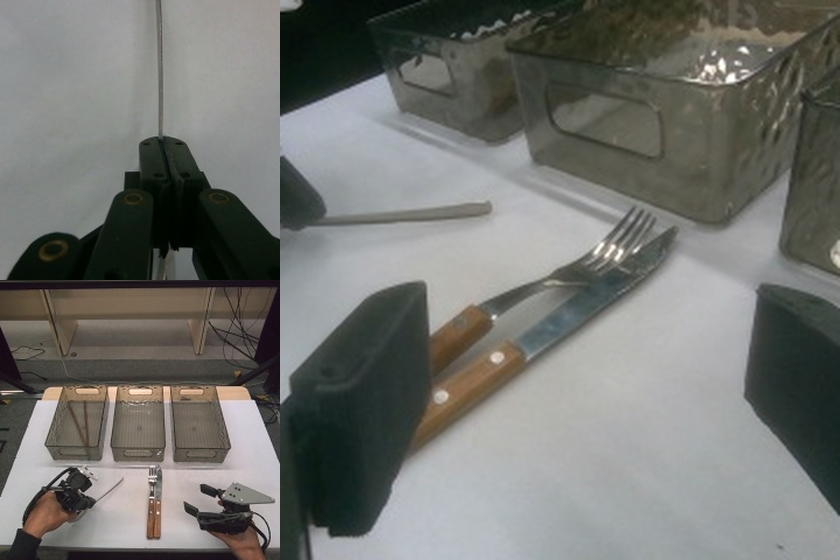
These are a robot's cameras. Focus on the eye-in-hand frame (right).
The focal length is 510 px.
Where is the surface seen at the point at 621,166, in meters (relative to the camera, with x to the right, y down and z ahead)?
(0.035, -0.064, 0.287)

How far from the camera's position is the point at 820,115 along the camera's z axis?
193mm

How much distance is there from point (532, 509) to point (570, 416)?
3.8cm

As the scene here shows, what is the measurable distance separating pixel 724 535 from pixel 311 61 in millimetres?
1209

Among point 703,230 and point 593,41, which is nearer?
point 703,230

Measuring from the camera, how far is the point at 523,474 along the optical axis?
0.178m

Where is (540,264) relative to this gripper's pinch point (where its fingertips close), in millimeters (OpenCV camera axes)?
(-15, -14, 152)

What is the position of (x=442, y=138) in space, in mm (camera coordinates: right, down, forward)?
(-94, -112, 401)

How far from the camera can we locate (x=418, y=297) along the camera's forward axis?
0.297 feet

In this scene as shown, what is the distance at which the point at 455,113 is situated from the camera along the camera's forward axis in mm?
387

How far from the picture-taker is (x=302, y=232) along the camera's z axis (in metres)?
0.323

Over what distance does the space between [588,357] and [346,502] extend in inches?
6.00

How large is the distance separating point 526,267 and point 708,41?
1.013 feet

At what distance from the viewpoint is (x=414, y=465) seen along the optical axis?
0.609 ft

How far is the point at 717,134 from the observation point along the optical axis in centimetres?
23.3

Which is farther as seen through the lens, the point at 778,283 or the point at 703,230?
the point at 703,230

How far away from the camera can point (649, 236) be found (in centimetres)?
27.0

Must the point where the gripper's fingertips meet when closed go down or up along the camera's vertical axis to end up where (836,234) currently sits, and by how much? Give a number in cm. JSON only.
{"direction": "up", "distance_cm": 2.6}

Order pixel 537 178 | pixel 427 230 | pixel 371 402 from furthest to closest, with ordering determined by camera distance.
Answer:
pixel 537 178 > pixel 427 230 > pixel 371 402

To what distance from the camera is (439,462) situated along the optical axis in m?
0.185

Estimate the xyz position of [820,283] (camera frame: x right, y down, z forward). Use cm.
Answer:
(11.5, 0.2, 22.9)

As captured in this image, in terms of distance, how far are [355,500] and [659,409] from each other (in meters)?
0.141

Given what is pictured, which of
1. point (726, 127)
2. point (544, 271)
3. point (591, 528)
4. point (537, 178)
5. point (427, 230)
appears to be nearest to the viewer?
point (591, 528)

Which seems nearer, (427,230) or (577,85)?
(577,85)

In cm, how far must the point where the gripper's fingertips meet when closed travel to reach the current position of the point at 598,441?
8.8

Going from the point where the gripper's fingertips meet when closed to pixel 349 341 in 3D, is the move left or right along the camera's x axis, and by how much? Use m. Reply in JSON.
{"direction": "left", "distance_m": 0.036}

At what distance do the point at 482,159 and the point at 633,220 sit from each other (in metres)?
0.141
